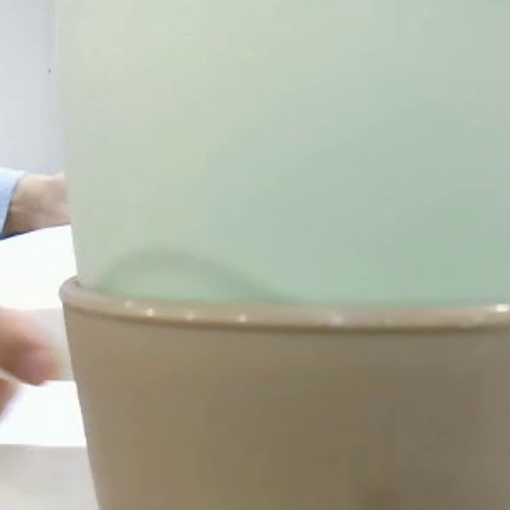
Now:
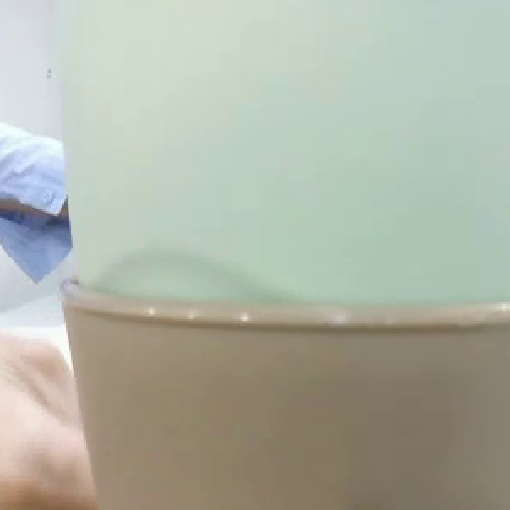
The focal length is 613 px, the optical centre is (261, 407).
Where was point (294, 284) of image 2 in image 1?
moved
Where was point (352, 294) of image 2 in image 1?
moved
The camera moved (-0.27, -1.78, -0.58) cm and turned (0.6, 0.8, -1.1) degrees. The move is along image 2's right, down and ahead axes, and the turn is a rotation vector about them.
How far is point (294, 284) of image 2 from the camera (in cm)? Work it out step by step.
In image 1: it moved, so can't triangulate
Estimated depth: about 6.1 cm
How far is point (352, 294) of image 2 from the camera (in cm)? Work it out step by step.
In image 1: it moved, so can't triangulate
Estimated depth: about 6.1 cm
